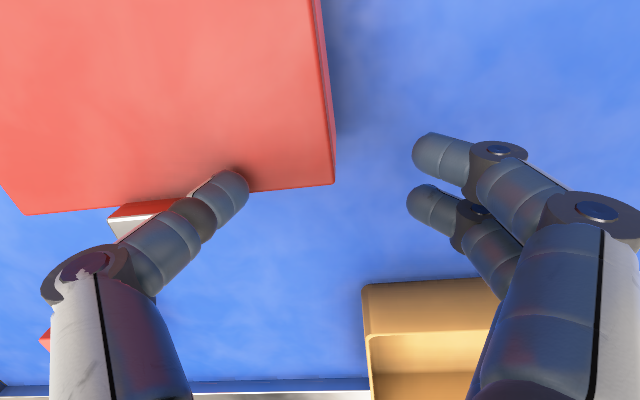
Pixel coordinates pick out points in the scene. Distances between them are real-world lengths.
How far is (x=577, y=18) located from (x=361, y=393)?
1.157 ft

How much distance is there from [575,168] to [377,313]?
0.541 feet

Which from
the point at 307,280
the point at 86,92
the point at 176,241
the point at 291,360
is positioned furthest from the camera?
the point at 291,360

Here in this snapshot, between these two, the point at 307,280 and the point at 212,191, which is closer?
the point at 212,191

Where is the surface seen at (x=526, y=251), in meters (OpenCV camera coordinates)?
(0.044, 0.011, 0.063)

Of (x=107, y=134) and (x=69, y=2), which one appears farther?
(x=107, y=134)

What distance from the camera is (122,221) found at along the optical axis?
0.129 metres

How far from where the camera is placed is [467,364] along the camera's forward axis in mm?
297

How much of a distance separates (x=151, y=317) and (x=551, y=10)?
0.704 ft

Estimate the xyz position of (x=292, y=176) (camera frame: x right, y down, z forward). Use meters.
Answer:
(-0.012, -0.010, 0.130)

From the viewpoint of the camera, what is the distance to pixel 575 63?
16.0 centimetres

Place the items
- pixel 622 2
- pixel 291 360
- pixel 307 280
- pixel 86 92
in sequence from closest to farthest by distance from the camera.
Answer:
pixel 86 92 < pixel 622 2 < pixel 307 280 < pixel 291 360

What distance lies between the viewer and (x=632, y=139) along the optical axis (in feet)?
0.588

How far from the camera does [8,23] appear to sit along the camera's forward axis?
0.344 feet

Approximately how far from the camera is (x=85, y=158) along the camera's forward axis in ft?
0.429

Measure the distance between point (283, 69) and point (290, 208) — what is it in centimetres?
12.3

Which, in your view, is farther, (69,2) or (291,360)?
(291,360)

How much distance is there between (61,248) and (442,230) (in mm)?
303

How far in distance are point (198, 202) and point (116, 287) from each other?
0.039 m

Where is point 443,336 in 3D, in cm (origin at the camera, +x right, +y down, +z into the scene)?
(11.6, 12.8, 27.7)

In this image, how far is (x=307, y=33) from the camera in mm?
101

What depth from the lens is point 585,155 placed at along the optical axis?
186 mm

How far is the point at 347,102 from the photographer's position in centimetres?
17.7
